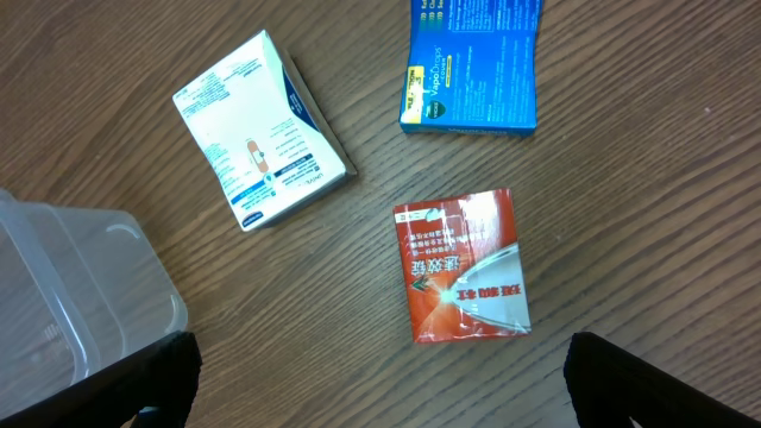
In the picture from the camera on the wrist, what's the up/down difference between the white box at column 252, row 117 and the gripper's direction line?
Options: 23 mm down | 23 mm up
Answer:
23 mm up
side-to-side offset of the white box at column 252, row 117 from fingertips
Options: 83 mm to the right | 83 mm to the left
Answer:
83 mm to the left
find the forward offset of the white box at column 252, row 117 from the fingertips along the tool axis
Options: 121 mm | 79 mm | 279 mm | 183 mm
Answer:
183 mm
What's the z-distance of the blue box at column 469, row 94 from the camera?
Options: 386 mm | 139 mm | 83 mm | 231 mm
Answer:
231 mm
